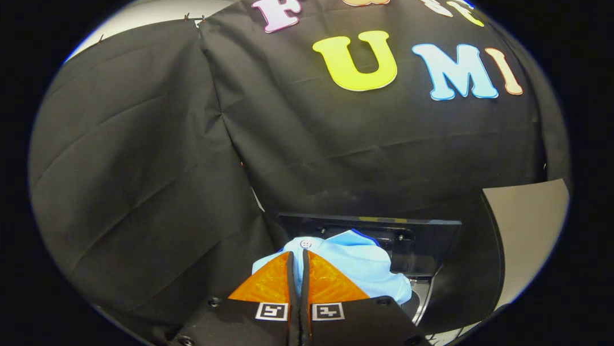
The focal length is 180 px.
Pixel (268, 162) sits 30.3 inches from the camera.
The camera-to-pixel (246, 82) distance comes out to 24.8 inches.
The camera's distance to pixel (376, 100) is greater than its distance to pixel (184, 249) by 4.6 inches.
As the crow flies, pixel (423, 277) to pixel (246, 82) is 36.3 inches.
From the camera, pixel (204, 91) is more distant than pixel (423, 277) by 12.9 inches.
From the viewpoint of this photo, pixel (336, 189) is 31.5 inches away.
